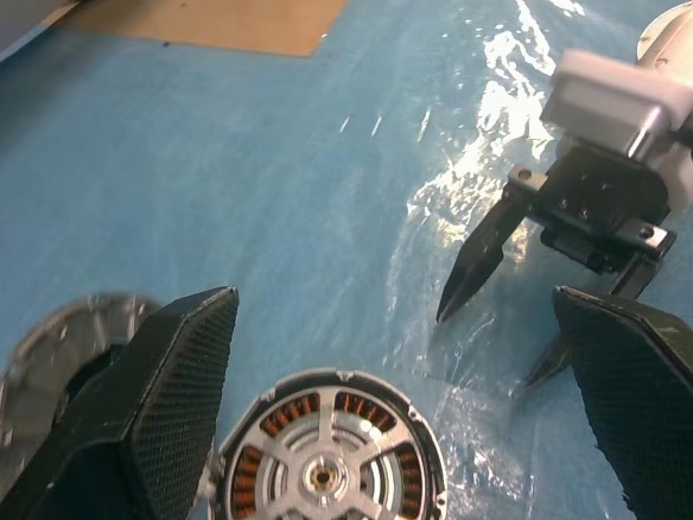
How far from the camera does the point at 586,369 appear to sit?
0.292ft

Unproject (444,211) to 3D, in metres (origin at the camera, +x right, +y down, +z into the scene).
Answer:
(0.062, -0.030, 0.295)

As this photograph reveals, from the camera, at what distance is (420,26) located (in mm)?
423

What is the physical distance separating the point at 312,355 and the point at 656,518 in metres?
0.192

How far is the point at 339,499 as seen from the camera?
170 millimetres

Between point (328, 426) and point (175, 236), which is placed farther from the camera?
point (175, 236)

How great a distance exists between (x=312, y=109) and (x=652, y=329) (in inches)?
13.00

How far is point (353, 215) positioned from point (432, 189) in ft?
0.181

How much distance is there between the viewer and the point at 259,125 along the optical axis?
0.364m

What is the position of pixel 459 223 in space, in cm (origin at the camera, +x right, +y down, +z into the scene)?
(7.0, -2.2, 28.8)

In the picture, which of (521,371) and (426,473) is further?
(521,371)

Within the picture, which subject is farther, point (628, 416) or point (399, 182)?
point (399, 182)

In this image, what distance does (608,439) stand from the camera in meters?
0.081

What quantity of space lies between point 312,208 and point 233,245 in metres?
0.057

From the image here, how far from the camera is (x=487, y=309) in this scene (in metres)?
0.255

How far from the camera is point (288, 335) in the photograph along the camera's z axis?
258mm

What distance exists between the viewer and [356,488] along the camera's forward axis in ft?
0.564
